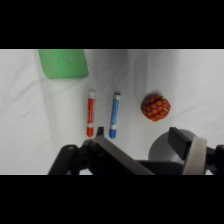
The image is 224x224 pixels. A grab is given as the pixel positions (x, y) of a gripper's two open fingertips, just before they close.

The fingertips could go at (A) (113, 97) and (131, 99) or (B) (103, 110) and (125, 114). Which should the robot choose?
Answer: B

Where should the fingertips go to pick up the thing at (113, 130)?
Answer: [[107, 116], [120, 117]]

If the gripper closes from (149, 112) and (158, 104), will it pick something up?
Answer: No

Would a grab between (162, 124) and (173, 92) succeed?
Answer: No

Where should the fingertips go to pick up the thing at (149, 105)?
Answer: [[146, 121], [163, 92]]

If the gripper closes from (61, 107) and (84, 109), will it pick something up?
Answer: No

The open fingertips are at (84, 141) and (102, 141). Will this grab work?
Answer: No

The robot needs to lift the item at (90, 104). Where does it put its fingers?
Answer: [[83, 114], [98, 115]]

